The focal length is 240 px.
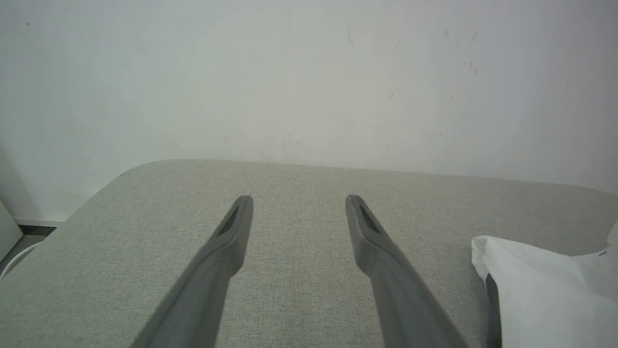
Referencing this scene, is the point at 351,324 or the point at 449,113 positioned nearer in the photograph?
the point at 351,324

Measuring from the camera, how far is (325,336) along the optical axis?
0.187 m

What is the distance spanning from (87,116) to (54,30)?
18.4 cm

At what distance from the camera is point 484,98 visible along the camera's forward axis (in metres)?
0.556

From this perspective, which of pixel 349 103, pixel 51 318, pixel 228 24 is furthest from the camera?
pixel 349 103

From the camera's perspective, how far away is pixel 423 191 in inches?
15.55

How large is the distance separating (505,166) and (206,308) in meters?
0.838

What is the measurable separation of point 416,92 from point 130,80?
63.7 centimetres

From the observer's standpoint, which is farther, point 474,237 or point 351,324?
point 474,237

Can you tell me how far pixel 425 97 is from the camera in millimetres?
551

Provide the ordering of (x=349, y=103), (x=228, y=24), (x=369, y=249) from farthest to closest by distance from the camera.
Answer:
(x=349, y=103) > (x=228, y=24) > (x=369, y=249)

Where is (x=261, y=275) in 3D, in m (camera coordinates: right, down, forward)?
(-0.043, 0.101, 0.228)

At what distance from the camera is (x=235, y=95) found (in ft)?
1.756

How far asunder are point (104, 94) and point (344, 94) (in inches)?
21.23

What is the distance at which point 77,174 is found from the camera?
24.64 inches

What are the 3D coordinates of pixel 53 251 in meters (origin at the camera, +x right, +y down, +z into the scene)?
(-0.281, 0.091, 0.253)

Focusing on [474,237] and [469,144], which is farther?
[469,144]

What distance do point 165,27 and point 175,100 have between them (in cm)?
14.8

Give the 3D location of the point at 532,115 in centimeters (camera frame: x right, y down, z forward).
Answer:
(57.5, -13.6, 58.3)

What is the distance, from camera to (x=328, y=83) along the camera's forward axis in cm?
52.9

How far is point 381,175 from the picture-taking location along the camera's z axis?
17.46 inches

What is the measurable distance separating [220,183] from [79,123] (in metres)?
0.465

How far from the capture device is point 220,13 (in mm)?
454
